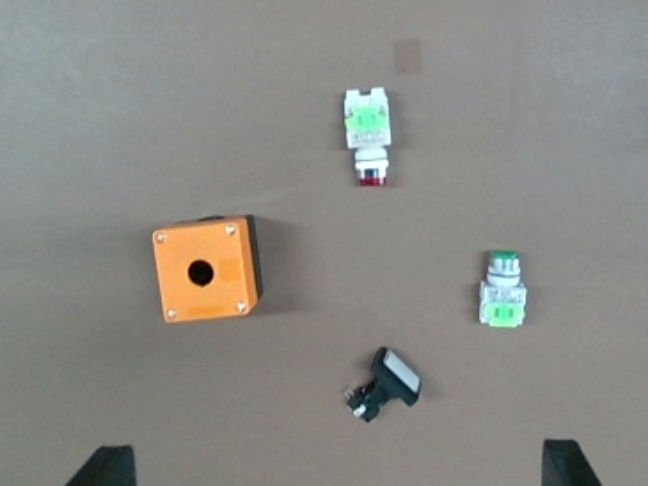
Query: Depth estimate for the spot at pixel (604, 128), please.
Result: 57.7 centimetres
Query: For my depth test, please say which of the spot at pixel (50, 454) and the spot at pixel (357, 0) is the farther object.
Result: The spot at pixel (50, 454)
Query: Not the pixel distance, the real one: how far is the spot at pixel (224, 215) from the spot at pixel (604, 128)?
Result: 34.4 centimetres
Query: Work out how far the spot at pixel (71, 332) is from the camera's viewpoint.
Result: 65.6 centimetres
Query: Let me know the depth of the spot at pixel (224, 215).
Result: 62.4 centimetres
